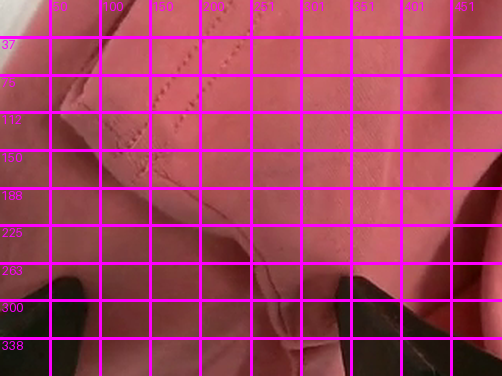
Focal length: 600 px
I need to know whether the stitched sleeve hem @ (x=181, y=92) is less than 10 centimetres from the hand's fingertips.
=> yes
